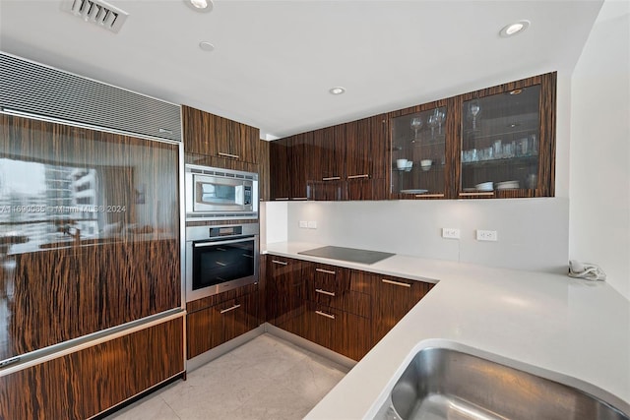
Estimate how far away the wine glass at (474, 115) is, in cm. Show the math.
Opposite edges: (474, 100), (476, 130)
True size ≈ 21.6 cm
Size in the image = sqrt((476 - 474)^2 + (130 - 100)^2) = 30 px
Focal length ≈ 250 px
Distance from the camera = focal length * true size / size in the image = 250 * 21.6 / 30 = 180.0 cm
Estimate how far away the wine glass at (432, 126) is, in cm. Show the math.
Opposite edges: (433, 114), (431, 136)
True size ≈ 17.1 cm
Size in the image = sqrt((433 - 431)^2 + (136 - 114)^2) = 22 px
Distance from the camera = focal length * true size / size in the image = 250 * 17.1 / 22 = 194.3 cm
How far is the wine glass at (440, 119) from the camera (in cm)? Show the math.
Opposite edges: (439, 108), (441, 134)
True size ≈ 20.0 cm
Size in the image = sqrt((441 - 439)^2 + (134 - 108)^2) = 26 px
Distance from the camera = focal length * true size / size in the image = 250 * 20.0 / 26 = 192.3 cm
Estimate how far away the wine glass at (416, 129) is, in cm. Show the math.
Opposite edges: (414, 117), (416, 141)
True size ≈ 20.1 cm
Size in the image = sqrt((416 - 414)^2 + (141 - 117)^2) = 24 px
Distance from the camera = focal length * true size / size in the image = 250 * 20.1 / 24 = 209.4 cm
